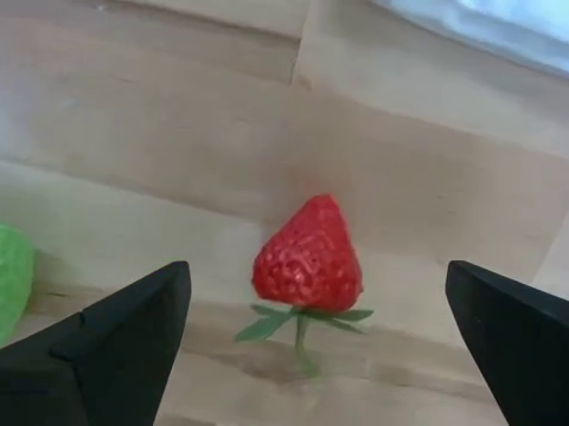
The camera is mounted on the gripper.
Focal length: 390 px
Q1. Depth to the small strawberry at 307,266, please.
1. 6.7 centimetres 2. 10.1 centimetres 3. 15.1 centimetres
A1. 2.

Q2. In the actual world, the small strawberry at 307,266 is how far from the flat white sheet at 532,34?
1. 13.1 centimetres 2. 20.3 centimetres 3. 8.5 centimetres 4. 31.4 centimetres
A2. 3.

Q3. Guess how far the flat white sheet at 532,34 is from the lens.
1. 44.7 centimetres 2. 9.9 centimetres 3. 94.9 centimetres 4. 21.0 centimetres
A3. 2.

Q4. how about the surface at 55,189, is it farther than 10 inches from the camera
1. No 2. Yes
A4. 1.

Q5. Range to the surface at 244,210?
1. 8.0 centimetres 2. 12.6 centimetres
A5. 2.

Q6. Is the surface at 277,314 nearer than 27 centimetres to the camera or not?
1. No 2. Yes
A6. 2.

